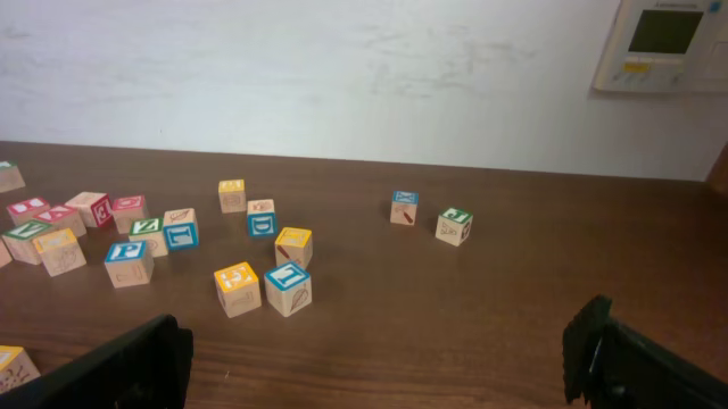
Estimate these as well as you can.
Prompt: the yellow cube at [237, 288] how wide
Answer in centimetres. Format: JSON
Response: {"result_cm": 3.4}

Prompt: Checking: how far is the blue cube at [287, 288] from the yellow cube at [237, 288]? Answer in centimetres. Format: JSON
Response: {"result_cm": 4.2}

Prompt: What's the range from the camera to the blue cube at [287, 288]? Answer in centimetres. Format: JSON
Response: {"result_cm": 31.2}

